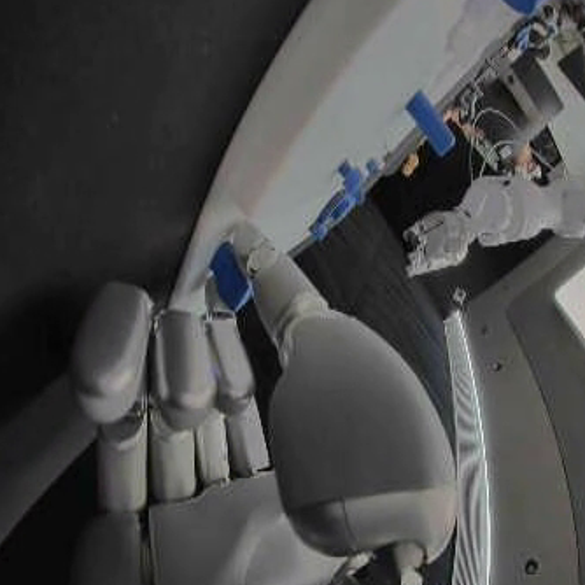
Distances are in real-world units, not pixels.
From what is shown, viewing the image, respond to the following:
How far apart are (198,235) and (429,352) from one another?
1980mm

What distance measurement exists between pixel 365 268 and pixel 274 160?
149.5 centimetres

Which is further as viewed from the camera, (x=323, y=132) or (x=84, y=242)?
(x=323, y=132)

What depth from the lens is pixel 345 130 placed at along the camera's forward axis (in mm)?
98

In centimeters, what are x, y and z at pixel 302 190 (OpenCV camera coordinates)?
(0.6, -4.4, 12.4)

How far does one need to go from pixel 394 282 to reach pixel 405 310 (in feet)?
0.685

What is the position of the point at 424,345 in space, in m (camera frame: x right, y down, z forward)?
(1.019, 0.296, 1.650)

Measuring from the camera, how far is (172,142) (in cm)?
5.5

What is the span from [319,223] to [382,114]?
0.587 feet

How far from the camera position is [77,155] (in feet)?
0.108

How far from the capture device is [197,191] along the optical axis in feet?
0.270

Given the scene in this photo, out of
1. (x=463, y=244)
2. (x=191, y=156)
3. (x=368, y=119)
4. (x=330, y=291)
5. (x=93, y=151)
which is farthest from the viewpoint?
(x=330, y=291)

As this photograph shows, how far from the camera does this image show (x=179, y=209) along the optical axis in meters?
0.080

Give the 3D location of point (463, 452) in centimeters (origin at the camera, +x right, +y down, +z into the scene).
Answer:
(122.1, 82.9, 125.4)

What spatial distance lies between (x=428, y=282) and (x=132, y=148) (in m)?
3.262

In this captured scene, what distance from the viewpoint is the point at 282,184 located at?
0.092m

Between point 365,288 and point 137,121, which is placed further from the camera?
point 365,288

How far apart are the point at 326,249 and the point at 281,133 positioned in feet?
3.862

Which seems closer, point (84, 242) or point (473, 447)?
point (84, 242)

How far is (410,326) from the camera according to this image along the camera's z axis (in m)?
1.603

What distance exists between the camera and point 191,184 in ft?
0.252

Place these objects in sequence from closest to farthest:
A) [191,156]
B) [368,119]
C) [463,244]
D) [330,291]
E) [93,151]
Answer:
1. [93,151]
2. [191,156]
3. [368,119]
4. [463,244]
5. [330,291]

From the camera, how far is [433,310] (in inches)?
94.88
